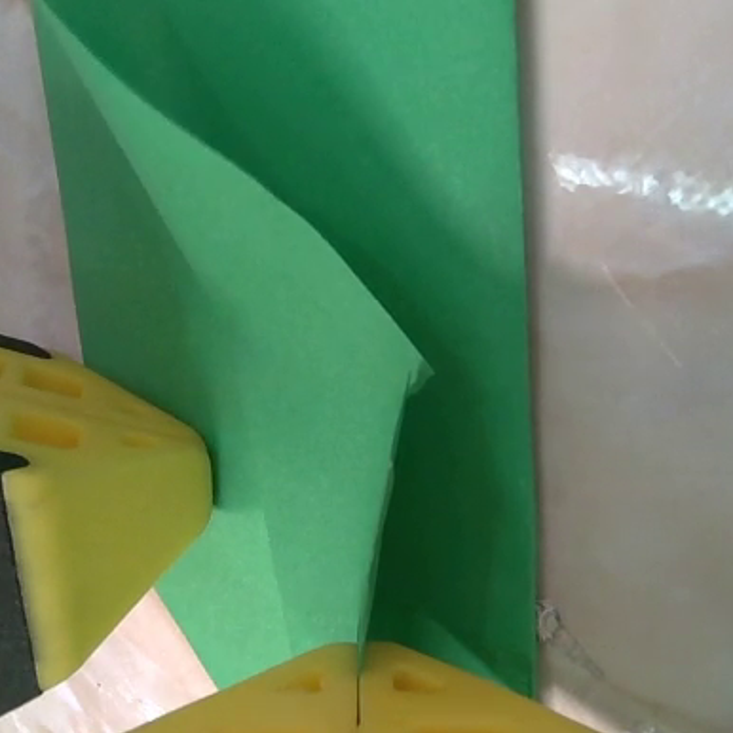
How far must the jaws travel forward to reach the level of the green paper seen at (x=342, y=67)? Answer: Approximately 0.030 meters.
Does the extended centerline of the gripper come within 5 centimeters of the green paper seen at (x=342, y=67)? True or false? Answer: False.
